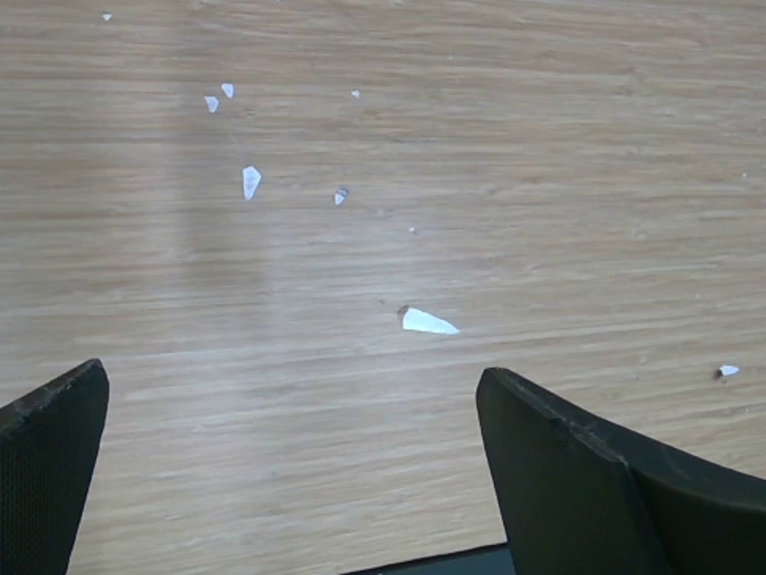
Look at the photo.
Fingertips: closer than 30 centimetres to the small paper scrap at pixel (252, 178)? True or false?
True.

